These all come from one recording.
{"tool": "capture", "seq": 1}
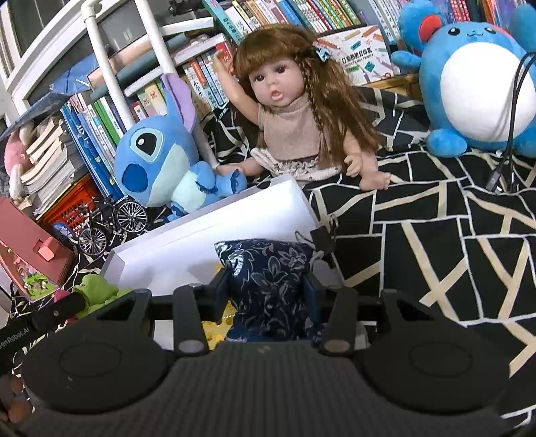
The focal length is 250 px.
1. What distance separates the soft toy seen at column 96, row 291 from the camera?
The camera is 7.2in from the soft toy seen at column 96, row 291.
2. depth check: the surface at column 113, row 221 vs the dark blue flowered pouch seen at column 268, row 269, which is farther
The surface at column 113, row 221 is further.
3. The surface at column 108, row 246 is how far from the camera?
It's about 17.7in away.
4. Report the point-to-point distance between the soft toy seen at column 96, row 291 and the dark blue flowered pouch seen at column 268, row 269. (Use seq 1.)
I'd say 6.6in.
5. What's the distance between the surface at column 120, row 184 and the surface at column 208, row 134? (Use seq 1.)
Approximately 7.0in.
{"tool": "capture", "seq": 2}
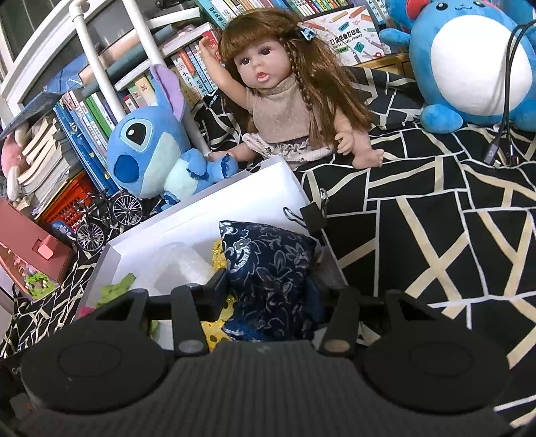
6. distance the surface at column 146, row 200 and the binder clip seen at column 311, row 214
Roughly 14.2in in a straight line.
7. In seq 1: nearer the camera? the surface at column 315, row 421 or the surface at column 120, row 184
It looks like the surface at column 315, row 421 is nearer.
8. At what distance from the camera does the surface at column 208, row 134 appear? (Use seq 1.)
About 16.5in.
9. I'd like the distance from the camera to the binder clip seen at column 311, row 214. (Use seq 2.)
Around 7.9in.
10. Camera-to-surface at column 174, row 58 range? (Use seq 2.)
The depth is 13.9in.
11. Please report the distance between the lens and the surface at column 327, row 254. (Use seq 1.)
Around 7.6in.
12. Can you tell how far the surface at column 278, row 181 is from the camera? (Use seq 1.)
I'd estimate 12.6in.
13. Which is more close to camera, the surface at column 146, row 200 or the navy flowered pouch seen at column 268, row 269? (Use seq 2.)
Pretty sure it's the navy flowered pouch seen at column 268, row 269.
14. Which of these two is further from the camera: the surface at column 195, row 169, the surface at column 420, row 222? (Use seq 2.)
The surface at column 195, row 169, it's more distant.
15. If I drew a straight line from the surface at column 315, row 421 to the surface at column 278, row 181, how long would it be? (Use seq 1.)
About 11.6in.
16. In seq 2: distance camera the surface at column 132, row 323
Depth: 2.7in.
